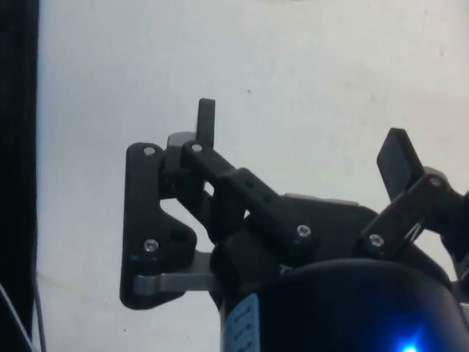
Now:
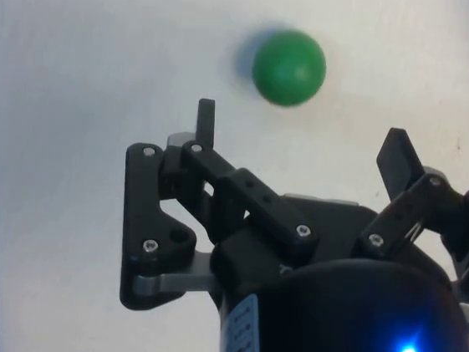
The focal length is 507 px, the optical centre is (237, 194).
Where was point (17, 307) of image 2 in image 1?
[58, 198]
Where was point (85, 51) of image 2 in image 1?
out of view
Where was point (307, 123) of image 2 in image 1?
[314, 24]
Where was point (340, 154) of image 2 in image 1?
[342, 55]
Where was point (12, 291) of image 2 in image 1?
[55, 181]
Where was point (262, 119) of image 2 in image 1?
[277, 19]
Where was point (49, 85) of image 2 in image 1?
out of view
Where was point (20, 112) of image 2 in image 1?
[75, 5]
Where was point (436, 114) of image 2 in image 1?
[424, 19]
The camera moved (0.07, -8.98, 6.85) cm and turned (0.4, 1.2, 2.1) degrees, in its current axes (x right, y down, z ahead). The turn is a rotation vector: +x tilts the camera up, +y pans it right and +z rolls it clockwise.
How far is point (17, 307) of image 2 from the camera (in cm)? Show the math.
Match in image 1: (58, 198)
Lens distortion: small
With the camera's turn undone = (58, 198) rotated by (-0.4, -1.2, -2.1) degrees = (46, 208)
Parallax in y = 208 - 307 = -99 px
Pixels from centre = 208 - 194 = 14 px
Depth = (focal length * move down - pixels from centre * move ahead) / parallax = (507 * (-8.98) - 14 * 6.85) / (-99) = (-4552.86 - 95.9) / (-99) = -4648.76 / (-99) = 47.0 cm
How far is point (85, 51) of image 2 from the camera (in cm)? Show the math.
Match in image 1: out of view, so can't triangulate
Estimated depth: about 31.8 cm
